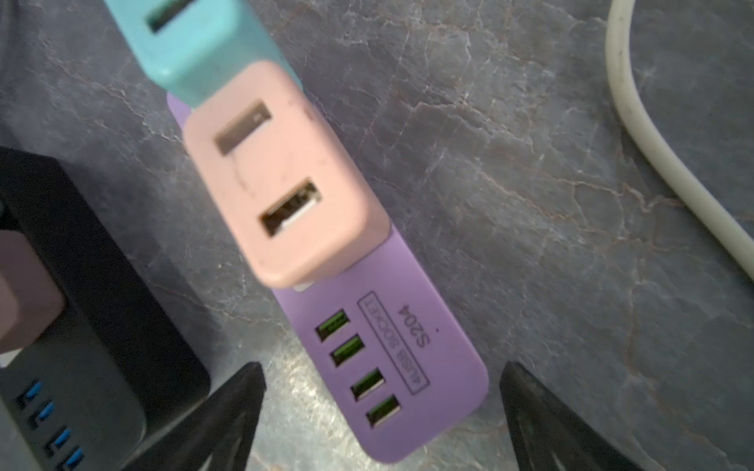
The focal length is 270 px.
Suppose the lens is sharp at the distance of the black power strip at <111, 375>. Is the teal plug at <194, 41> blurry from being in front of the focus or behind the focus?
in front of the focus
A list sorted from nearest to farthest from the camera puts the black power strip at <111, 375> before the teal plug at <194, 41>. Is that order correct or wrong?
wrong
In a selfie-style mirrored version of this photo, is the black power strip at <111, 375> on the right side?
yes
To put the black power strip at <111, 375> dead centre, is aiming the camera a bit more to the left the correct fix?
yes
